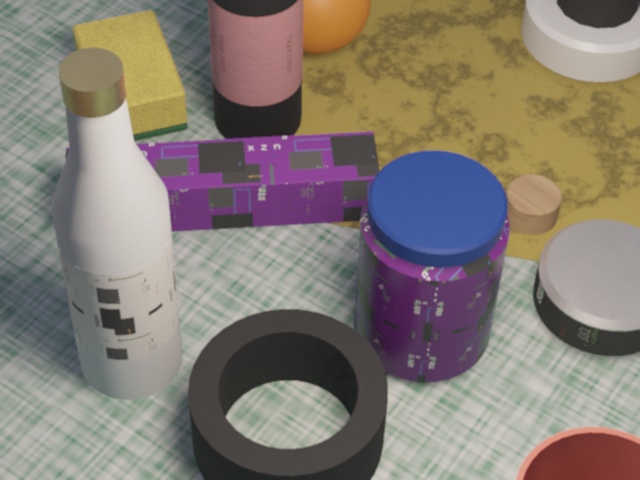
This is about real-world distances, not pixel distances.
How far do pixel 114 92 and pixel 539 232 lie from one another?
13.53 inches

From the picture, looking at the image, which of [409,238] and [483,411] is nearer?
[409,238]

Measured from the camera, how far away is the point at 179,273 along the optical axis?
0.873m

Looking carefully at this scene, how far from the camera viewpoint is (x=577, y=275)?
0.832 m

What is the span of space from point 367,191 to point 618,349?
0.182 m

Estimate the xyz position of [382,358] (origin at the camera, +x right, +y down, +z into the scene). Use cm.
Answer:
(3.6, 6.9, 81.4)

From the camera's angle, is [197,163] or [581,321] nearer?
[581,321]

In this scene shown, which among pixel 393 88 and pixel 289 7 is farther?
pixel 393 88

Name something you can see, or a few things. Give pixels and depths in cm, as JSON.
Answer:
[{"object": "cylinder", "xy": [533, 204], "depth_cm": 88.7}, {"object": "bottle", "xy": [114, 238], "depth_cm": 70.5}]

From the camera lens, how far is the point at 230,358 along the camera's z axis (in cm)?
77.5

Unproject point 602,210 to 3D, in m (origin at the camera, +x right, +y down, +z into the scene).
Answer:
(0.183, -0.019, 0.913)

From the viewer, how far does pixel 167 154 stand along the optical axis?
88.1 centimetres

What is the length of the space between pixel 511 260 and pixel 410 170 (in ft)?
0.478

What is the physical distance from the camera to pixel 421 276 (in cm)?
74.5

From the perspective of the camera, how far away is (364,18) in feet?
3.200

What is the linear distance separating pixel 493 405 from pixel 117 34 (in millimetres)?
366

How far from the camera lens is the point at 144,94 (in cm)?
92.4

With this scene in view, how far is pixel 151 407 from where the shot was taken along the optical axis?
809mm
